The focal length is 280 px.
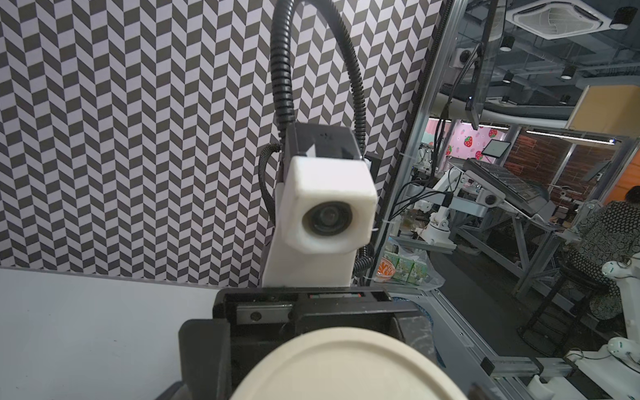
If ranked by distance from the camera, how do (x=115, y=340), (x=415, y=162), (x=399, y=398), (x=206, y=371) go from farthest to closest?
(x=415, y=162)
(x=115, y=340)
(x=206, y=371)
(x=399, y=398)

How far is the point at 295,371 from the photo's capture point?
8.0 centimetres

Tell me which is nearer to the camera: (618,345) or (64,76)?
(64,76)

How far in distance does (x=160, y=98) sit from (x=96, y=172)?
198mm

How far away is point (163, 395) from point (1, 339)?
560 millimetres

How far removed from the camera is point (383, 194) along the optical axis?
725mm

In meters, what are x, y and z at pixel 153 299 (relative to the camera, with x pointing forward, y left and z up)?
(0.539, 0.344, -0.195)

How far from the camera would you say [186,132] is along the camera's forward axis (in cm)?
57.3

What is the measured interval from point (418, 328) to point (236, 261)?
612 mm

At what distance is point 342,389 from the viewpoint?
0.078 m

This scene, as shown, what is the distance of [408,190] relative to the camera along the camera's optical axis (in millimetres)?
717

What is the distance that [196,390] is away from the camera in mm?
98

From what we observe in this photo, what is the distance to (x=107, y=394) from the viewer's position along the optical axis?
352mm

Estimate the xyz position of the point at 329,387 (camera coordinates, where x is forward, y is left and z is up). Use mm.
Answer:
(78, -3, -53)

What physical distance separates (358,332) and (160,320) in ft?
1.797

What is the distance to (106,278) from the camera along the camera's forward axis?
0.560 meters

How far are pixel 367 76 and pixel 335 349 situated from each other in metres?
0.620

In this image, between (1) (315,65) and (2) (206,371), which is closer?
(2) (206,371)

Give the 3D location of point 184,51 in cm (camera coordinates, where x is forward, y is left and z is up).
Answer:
(53.3, 25.2, 25.5)

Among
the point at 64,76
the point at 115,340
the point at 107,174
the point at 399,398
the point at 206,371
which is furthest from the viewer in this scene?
the point at 107,174

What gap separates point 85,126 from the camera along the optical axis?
1.743ft

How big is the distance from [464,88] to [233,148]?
0.511m
